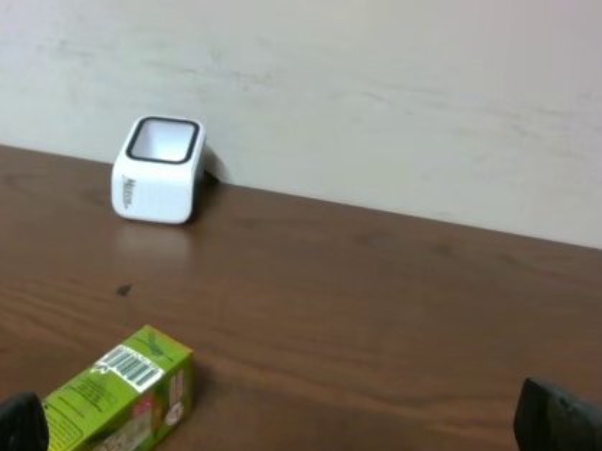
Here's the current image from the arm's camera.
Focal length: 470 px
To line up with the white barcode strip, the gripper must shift left.
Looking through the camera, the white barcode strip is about 24.8 centimeters away.
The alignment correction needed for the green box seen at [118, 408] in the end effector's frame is 7.3 centimeters left and 8.6 centimeters down.
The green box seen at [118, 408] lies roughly 15.0 centimeters from the fingertips.
